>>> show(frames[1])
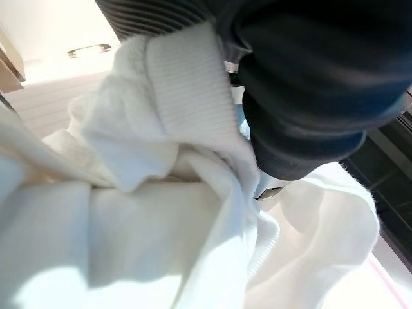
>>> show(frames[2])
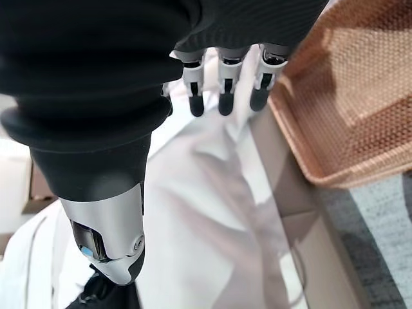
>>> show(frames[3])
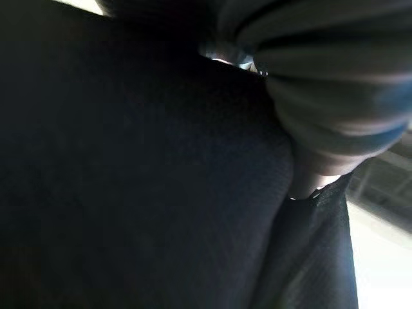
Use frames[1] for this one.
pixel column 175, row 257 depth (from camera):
7.2 cm
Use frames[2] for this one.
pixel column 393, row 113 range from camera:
37.1 cm
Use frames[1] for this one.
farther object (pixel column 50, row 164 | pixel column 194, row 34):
pixel column 50, row 164
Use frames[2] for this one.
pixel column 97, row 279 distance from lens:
31.3 cm
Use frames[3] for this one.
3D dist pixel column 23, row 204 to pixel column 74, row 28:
7.0 cm
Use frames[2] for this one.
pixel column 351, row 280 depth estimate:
32.6 cm
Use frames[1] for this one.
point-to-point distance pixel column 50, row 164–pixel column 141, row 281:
6.1 cm
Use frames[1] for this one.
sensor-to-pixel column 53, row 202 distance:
7.7 cm
